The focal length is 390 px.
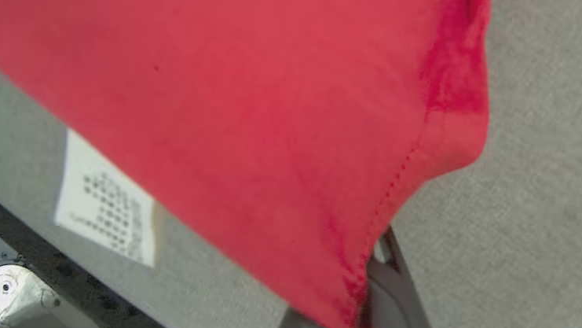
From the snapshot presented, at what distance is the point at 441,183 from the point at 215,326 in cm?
12.8

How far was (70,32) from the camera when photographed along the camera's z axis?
20.0cm

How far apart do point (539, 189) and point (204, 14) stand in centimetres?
17.1

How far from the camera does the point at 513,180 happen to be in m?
0.160

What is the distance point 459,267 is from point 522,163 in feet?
0.180

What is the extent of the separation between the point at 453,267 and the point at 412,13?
116 mm

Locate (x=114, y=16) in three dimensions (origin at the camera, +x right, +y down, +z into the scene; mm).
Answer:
(-81, -68, 194)

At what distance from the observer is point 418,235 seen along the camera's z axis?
0.168 meters

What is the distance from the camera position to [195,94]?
187 millimetres

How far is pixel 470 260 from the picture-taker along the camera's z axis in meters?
0.165

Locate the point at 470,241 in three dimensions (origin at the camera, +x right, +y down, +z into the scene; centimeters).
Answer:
(8.0, 3.5, 16.5)

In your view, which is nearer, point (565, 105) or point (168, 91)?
point (565, 105)

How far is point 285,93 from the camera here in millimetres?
178

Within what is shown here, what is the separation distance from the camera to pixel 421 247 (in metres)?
0.168

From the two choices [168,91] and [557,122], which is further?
[168,91]

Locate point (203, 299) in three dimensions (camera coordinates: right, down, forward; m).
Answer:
(-0.041, 0.065, 0.198)

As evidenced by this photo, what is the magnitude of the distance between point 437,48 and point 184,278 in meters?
0.161

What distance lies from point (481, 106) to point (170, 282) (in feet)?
0.553

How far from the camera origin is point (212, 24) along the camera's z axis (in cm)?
18.5

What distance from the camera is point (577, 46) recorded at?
153 mm
